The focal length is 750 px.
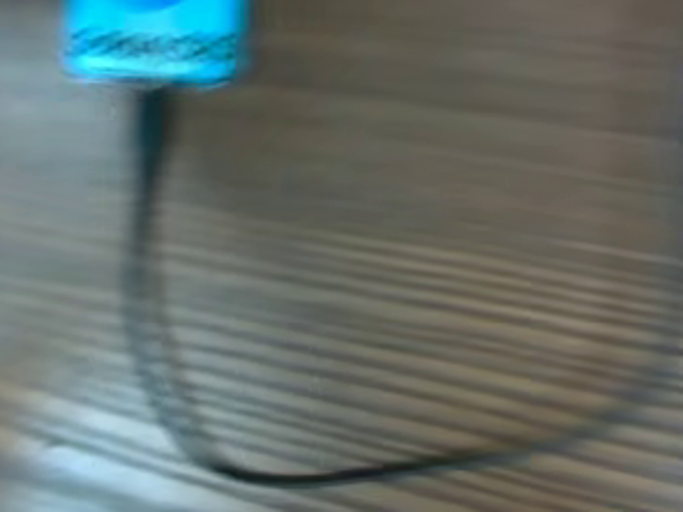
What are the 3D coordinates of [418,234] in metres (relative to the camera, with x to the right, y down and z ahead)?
(0.026, -0.007, 0.272)

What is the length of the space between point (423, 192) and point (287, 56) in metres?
0.068

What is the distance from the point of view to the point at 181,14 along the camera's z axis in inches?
10.49

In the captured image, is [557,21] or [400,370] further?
[400,370]

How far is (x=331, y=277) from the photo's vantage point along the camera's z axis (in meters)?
0.281

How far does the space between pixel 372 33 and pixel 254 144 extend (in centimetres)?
5.6

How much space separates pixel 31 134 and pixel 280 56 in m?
0.109

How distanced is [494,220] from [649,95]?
59 mm

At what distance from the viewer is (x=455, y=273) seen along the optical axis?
272 mm

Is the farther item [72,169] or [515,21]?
[72,169]

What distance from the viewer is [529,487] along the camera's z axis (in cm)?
27.9

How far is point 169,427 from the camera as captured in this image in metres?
0.304

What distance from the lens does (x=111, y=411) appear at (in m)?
0.308

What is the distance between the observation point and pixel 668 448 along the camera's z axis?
0.882ft

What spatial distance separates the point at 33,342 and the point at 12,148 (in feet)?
0.274

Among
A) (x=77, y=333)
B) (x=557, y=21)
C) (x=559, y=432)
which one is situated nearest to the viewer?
(x=557, y=21)

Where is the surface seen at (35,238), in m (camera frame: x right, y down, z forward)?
(-0.129, -0.008, 0.301)

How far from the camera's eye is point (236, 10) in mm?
266

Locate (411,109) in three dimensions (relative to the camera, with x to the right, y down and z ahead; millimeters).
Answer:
(23, -50, 266)

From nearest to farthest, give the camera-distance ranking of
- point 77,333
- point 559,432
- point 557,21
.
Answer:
point 557,21 → point 559,432 → point 77,333

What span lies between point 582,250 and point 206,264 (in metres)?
0.134

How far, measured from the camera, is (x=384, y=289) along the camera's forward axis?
0.278m

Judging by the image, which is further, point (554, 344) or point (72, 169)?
point (72, 169)
